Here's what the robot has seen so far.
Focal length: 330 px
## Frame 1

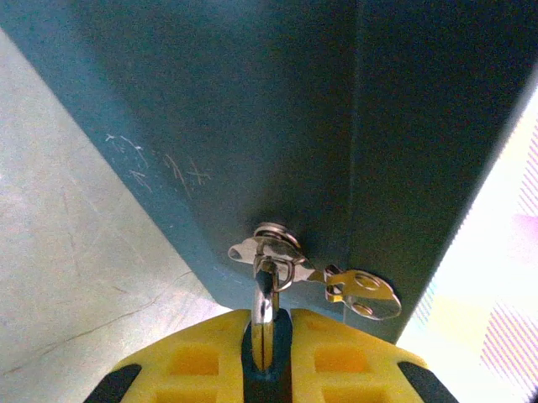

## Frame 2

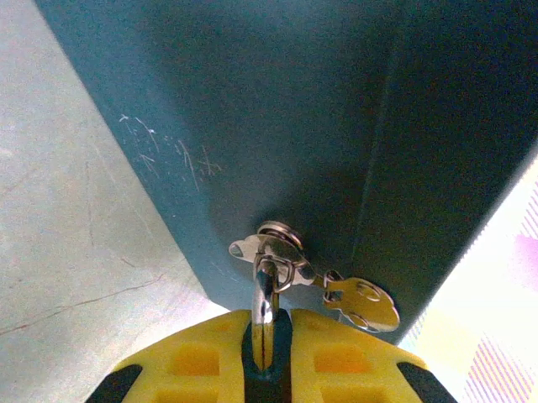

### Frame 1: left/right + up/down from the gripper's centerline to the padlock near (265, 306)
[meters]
left: 0.001 / up: 0.023

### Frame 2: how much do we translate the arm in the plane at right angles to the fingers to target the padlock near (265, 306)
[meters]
left: 0.001 / up: 0.021

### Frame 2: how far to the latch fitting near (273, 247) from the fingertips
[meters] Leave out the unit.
0.030

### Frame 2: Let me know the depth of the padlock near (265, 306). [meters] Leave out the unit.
0.071

